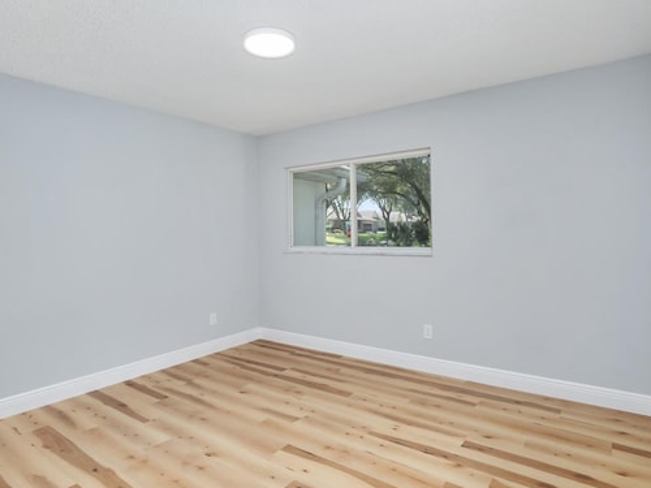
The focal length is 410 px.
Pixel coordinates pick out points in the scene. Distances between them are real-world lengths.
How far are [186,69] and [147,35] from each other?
1.68 feet

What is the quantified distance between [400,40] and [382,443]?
2.42 metres

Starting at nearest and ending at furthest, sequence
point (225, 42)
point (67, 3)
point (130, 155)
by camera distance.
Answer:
1. point (67, 3)
2. point (225, 42)
3. point (130, 155)

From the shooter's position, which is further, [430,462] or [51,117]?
[51,117]

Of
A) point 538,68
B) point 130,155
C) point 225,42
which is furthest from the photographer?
point 130,155

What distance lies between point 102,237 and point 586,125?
3856 millimetres

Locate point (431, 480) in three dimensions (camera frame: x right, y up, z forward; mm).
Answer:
(533, -1189, 2092)

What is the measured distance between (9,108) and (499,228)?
376cm

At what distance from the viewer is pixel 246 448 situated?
2.44 m

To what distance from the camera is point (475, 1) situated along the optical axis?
2061mm

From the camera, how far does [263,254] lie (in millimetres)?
4854

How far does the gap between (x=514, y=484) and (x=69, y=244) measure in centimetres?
339

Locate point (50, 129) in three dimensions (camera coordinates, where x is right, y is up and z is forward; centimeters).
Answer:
(-210, 88, 310)

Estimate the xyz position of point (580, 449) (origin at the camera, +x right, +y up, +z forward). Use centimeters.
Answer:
(145, -117, 236)

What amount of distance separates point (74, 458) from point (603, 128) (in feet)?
12.9

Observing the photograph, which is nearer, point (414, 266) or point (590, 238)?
point (590, 238)

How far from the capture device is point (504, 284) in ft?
10.7

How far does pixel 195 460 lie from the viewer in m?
2.32

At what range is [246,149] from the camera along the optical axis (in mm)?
4752

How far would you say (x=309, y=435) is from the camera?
259 cm

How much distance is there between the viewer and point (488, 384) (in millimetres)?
3350

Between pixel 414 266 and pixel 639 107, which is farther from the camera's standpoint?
pixel 414 266

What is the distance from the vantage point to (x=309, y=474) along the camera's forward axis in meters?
2.16
